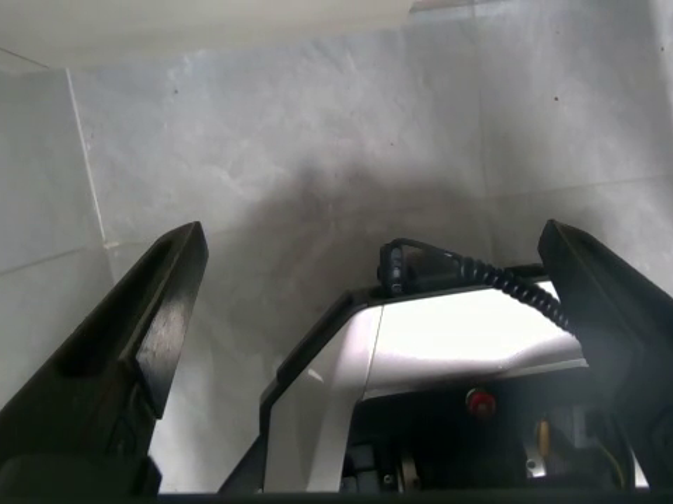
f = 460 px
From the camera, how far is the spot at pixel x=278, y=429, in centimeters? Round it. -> 47 cm
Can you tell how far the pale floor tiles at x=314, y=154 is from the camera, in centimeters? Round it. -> 63 cm
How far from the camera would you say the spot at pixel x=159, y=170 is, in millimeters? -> 619 mm
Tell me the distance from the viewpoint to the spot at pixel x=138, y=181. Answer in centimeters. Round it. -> 62 cm
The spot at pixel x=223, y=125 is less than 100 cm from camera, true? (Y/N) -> Y
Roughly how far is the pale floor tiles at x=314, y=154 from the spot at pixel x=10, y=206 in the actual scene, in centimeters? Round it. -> 35 cm
